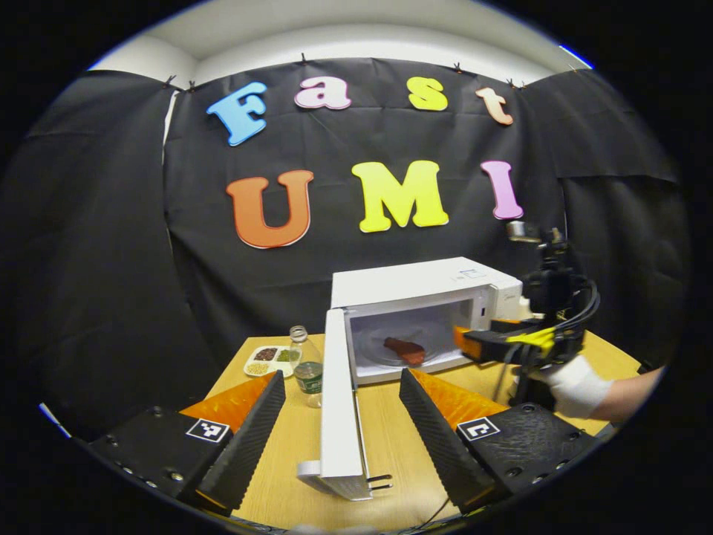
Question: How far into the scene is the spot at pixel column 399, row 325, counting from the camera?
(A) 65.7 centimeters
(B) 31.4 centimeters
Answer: (A)

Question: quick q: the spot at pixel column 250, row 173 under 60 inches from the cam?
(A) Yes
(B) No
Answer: (A)

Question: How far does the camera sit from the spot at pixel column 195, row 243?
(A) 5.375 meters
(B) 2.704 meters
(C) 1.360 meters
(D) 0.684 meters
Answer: (D)

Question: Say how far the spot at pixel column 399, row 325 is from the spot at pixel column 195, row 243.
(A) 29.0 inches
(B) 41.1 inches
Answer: (A)

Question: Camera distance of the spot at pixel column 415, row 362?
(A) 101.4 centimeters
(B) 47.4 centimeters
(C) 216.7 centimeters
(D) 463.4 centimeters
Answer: (B)

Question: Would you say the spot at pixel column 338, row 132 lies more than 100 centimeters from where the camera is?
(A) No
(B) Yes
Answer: (A)

